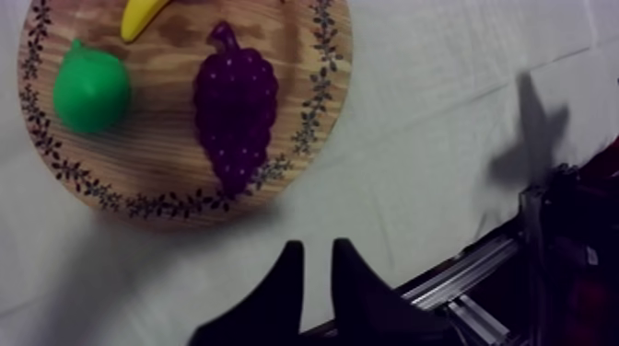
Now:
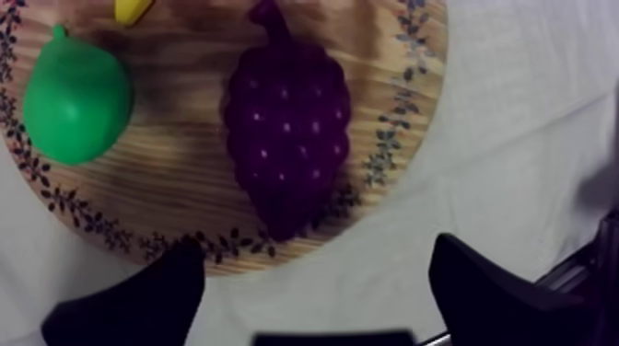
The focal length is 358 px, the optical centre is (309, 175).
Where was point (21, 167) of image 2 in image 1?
[37, 144]
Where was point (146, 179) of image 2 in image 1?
[135, 153]
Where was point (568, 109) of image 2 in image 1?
[468, 97]
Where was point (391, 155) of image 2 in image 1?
[313, 130]
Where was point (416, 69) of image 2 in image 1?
[329, 68]
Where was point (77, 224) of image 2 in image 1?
[79, 190]
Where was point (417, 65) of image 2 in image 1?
[329, 66]
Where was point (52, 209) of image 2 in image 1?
[59, 177]
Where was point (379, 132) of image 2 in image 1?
[303, 114]
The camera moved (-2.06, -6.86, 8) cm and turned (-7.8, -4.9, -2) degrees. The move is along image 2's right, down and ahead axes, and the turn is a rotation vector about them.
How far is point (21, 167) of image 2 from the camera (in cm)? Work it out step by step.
Match in image 1: (37, 144)
Lens distortion: too large to triangulate
Depth ≈ 19.7 cm
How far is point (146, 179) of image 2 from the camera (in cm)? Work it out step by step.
Match in image 1: (135, 153)
Lens distortion: too large to triangulate
Depth ≈ 22.2 cm
